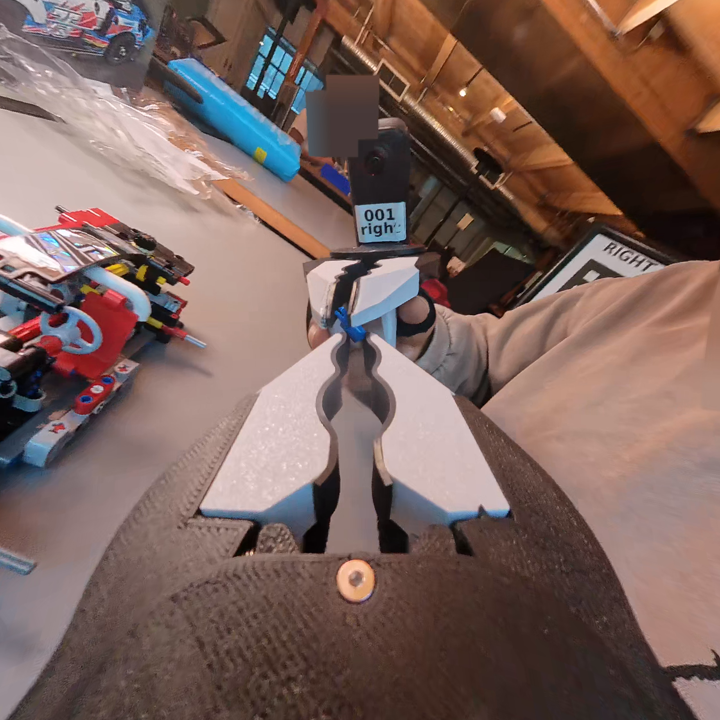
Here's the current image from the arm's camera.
Relative to the camera, the spot at pixel (x=317, y=315) sits at a depth of 13.7 centimeters.
Relative to the camera, the spot at pixel (x=153, y=313) sits at a depth of 22.0 centimeters.
The camera is separated from the spot at pixel (x=644, y=589) by 16.1 centimeters.
The distance between the camera and the spot at pixel (x=85, y=383) comes out to 16.7 centimeters.
Out of the spot at pixel (x=487, y=375) and the spot at pixel (x=559, y=445), the one further from the camera is the spot at pixel (x=487, y=375).
The distance between the lens and the spot at pixel (x=677, y=345) is 23.5 centimeters.
